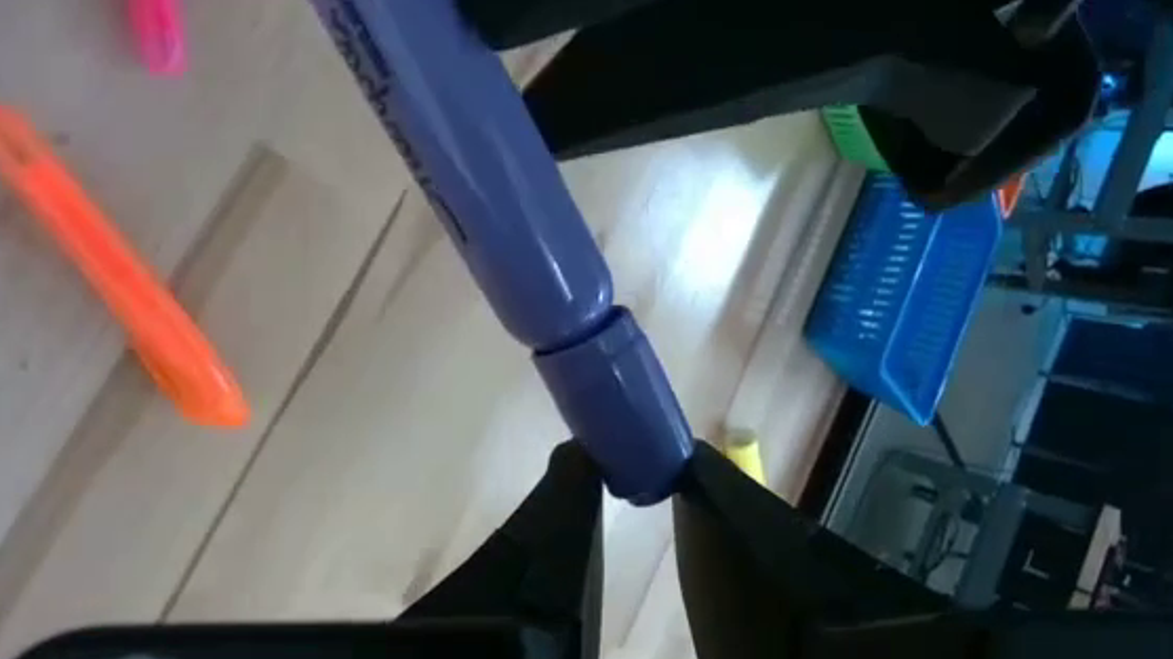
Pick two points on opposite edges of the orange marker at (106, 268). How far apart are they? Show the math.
Actual size ≈ 1.1 cm
Edge pixels: (90, 281), (132, 249)
Size in the image = √((132 - 90)² + (281 - 249)²) = 53 px
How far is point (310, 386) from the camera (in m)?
0.206
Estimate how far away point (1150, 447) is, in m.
3.743
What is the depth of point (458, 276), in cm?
23.4
